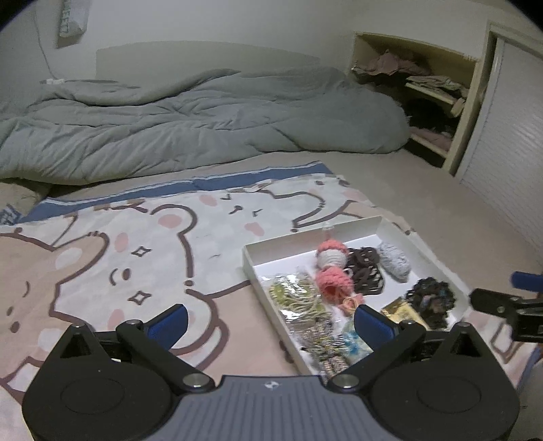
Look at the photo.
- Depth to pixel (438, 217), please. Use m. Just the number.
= 0.666
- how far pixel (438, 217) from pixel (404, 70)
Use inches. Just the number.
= 39.2
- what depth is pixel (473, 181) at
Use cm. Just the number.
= 85.9
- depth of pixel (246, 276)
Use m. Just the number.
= 0.402
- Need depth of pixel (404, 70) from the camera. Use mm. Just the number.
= 1015
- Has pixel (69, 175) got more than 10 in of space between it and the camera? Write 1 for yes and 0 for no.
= 1
